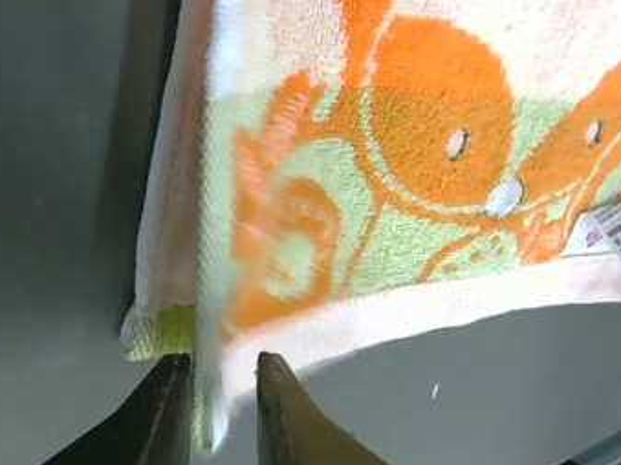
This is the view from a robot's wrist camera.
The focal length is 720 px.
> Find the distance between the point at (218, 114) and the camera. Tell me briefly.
Around 14.2 centimetres.
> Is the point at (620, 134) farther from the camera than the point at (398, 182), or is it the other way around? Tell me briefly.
The point at (620, 134), by depth.
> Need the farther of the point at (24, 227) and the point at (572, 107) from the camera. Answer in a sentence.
It's the point at (572, 107).
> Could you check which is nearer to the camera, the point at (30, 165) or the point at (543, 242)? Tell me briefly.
the point at (30, 165)
